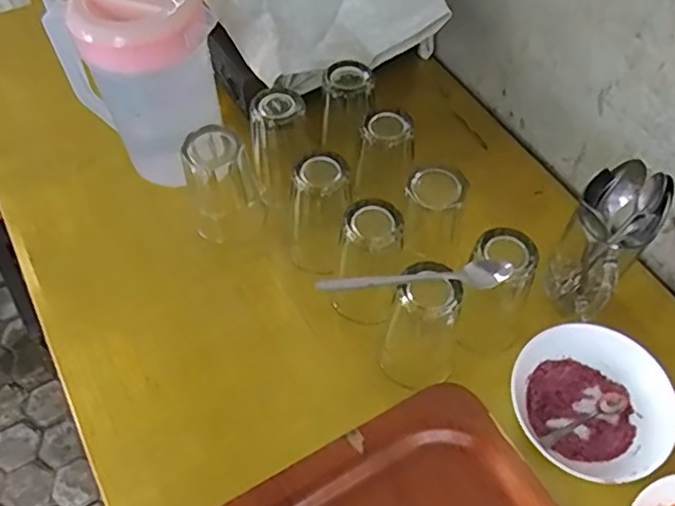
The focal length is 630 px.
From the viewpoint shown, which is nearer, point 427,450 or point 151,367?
point 427,450

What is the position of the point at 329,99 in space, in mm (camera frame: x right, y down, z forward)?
(-9, -173, 716)

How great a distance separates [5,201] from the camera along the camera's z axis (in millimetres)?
759

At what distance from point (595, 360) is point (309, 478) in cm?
29.4

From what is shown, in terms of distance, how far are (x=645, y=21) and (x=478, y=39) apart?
0.893 feet

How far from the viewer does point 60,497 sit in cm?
132.7

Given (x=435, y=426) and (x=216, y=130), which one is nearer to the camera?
(x=435, y=426)

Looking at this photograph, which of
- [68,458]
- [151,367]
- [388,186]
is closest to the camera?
[151,367]

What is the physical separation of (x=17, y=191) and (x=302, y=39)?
1.269 feet

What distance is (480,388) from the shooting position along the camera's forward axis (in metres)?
0.623

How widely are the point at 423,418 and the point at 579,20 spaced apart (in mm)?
435

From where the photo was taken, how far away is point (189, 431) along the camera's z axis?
23.45 inches

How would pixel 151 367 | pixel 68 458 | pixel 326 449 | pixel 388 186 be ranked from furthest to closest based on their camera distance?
pixel 68 458
pixel 388 186
pixel 151 367
pixel 326 449

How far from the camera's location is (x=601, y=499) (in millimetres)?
529

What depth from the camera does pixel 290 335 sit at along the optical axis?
64.5cm

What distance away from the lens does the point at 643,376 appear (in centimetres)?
59.0

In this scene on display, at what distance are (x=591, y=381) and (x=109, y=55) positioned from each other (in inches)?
22.34

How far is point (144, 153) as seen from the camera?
802 millimetres

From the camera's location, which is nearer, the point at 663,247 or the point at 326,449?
the point at 326,449

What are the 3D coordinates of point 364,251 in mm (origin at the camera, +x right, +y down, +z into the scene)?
(25, -2, 580)

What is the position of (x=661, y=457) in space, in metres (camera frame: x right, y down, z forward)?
(0.278, 0.176, 0.539)

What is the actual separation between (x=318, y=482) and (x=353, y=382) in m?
0.100

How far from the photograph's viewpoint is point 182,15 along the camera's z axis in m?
0.604
